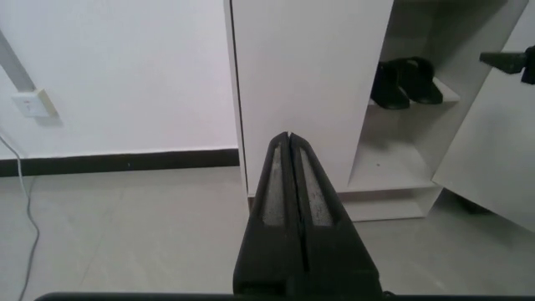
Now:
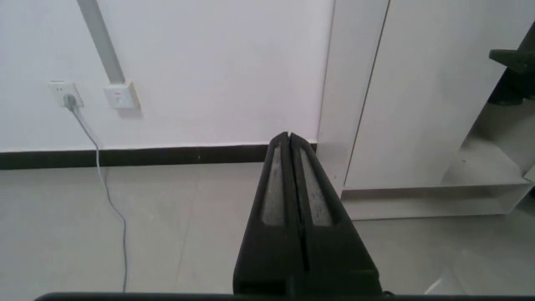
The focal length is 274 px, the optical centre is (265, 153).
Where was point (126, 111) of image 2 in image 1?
[43, 119]
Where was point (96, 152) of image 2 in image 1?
[17, 161]
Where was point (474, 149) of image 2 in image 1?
[391, 152]
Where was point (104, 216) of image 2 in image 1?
[20, 226]
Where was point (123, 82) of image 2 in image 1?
[32, 90]
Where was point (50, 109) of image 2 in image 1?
out of view
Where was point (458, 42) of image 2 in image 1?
[317, 44]
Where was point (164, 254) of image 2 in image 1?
[71, 263]
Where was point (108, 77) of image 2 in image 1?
[14, 85]
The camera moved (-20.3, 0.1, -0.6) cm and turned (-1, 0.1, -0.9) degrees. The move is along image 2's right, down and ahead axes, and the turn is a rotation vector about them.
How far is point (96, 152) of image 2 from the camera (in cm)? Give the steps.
Match in image 1: (17, 161)
Lens distortion: small
With the camera's turn undone = (17, 161) rotated by (1, -0.1, 0.9) degrees = (16, 152)
Shift in x = 16 - 96 = -80 px
Pixels from centre = 16 - 265 = -249 px
Depth = (focal length * move right - pixels from centre * move ahead) / shift = (274 * (-20.3) - (-249) * (-0.6)) / (-80) = (-5562.2 - 149.4) / (-80) = -5711.6 / (-80) = 71.4 cm
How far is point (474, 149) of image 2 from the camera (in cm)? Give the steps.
Match in image 1: (391, 152)
Lens distortion: small
With the camera's turn undone = (391, 152) rotated by (1, -0.1, 0.9) degrees = (390, 149)
Shift in x = 390 - 474 = -84 px
Pixels from centre = 390 - 265 = 125 px
Depth = (focal length * move right - pixels from centre * move ahead) / shift = (274 * (-20.3) - 125 * (-0.6)) / (-84) = (-5562.2 - (-75)) / (-84) = -5487.2 / (-84) = 65.3 cm
